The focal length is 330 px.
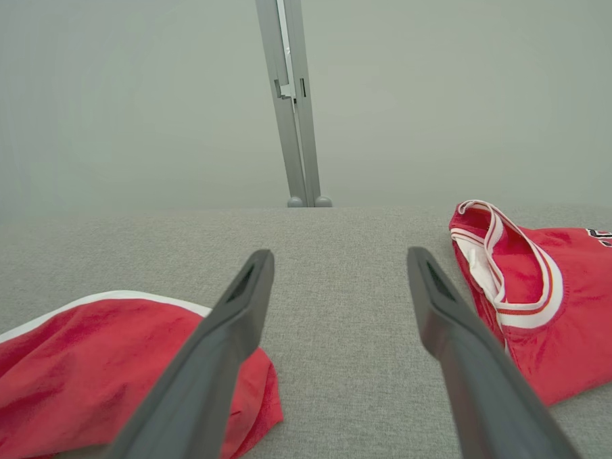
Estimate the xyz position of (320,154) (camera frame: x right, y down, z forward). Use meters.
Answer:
(0.033, -0.167, 0.742)

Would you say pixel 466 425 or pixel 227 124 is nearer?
pixel 466 425

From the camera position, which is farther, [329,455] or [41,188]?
[41,188]

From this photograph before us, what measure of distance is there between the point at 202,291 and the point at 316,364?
0.148 m

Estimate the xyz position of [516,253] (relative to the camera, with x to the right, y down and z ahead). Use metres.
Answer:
(0.198, 0.023, 0.300)

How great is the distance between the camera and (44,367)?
0.711ft

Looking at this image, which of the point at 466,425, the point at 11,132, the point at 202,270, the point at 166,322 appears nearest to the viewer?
the point at 466,425

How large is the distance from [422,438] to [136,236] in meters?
0.420

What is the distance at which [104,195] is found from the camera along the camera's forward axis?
917 mm

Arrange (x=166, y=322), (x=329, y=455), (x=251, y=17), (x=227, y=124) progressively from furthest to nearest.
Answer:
(x=227, y=124) → (x=251, y=17) → (x=166, y=322) → (x=329, y=455)

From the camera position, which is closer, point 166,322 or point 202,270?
point 166,322

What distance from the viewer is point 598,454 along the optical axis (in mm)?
179

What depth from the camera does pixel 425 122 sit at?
66.0cm

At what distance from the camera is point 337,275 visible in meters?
0.338

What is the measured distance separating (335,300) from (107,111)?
0.752 m

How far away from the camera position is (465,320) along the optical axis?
76 millimetres

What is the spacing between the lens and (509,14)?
1.764 feet

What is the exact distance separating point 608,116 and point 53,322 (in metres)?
0.880

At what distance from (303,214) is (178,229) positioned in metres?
0.174

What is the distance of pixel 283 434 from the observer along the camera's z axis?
0.716ft

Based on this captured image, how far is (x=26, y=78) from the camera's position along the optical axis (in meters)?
0.771

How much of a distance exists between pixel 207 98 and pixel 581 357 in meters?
0.743

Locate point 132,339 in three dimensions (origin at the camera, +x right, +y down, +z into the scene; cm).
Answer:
(-11.4, 7.3, 22.4)
